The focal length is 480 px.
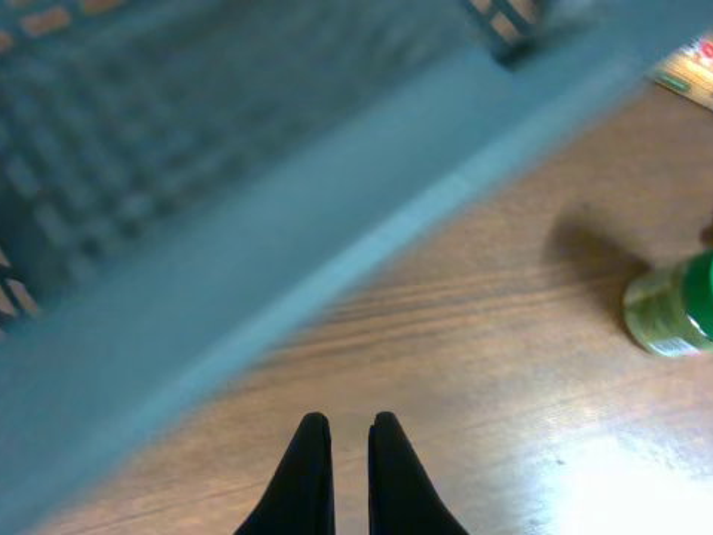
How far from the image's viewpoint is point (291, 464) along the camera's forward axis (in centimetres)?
7.2

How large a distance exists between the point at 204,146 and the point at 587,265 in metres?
0.295

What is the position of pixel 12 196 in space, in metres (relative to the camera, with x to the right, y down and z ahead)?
(-0.204, -0.042, 0.290)

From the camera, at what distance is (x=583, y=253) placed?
0.373 m

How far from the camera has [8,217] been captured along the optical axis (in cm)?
28.4

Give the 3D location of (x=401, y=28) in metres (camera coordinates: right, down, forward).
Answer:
(0.035, -0.184, 0.370)

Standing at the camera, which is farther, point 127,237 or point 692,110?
point 692,110

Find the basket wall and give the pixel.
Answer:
(192, 268)

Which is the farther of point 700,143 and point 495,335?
point 700,143

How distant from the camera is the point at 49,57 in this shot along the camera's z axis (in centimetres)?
31.4

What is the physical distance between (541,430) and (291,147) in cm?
25.9

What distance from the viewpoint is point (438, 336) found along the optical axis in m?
0.337

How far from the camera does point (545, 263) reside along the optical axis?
0.365 meters

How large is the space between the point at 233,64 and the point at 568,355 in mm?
317

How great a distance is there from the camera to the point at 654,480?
33.0 centimetres

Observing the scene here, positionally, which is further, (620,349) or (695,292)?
(620,349)

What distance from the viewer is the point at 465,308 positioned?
13.62 inches

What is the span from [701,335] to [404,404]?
0.195 m
